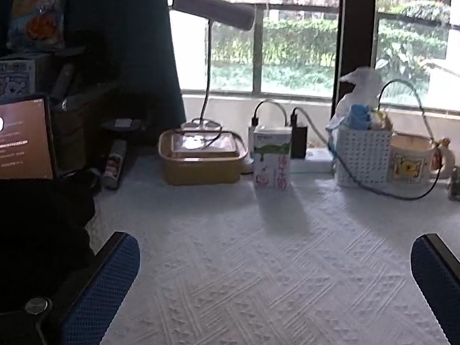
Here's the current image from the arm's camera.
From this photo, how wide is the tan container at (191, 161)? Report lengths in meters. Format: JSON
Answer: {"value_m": 0.149}
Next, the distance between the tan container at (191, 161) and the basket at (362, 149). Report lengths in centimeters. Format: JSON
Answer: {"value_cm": 29.9}
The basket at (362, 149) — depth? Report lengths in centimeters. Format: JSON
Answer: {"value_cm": 56.6}
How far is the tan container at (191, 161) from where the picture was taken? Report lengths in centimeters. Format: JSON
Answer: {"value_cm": 54.9}
